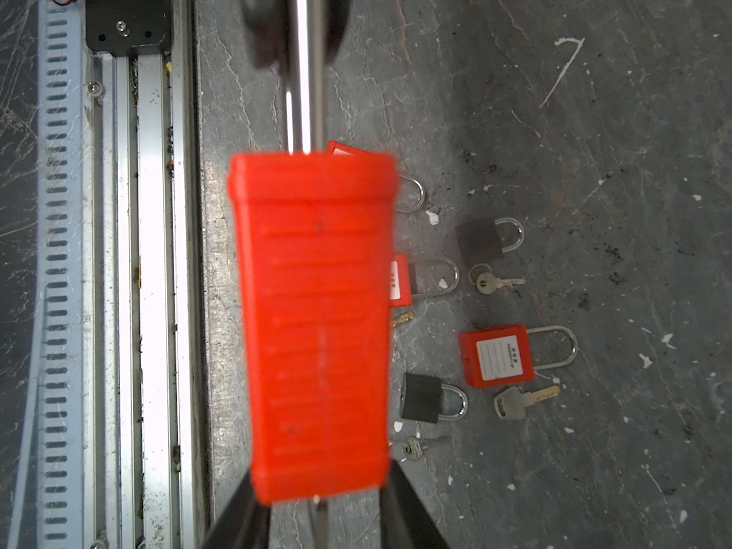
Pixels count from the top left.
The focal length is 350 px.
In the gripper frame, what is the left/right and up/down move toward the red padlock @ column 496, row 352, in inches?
5.1 in right, 3.0 in down

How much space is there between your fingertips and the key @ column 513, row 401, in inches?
9.3 in

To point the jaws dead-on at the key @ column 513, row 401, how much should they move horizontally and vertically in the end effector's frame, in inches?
5.9 in right, 4.6 in down

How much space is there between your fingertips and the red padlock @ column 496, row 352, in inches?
8.2 in

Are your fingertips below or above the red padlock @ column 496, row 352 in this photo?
below

